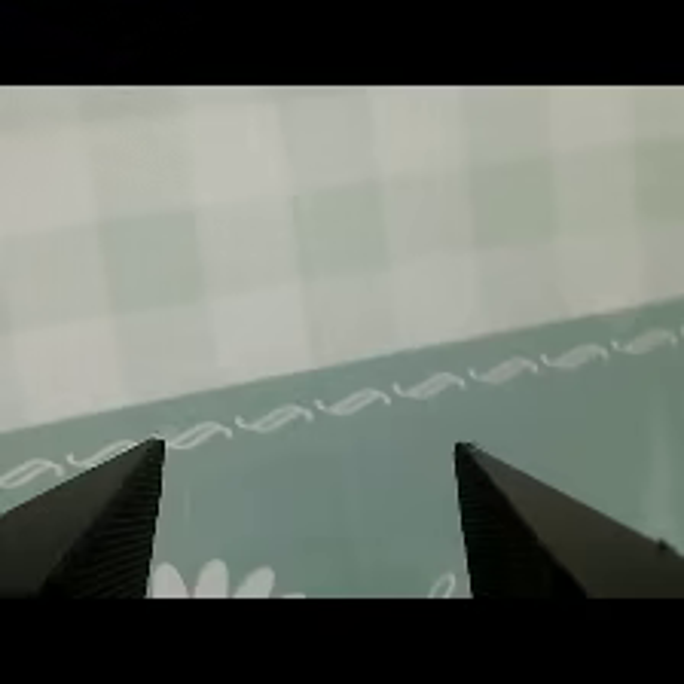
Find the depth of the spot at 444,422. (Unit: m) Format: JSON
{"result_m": 0.329}

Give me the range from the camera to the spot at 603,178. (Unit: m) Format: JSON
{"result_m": 0.336}

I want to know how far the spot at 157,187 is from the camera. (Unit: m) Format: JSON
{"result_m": 0.300}

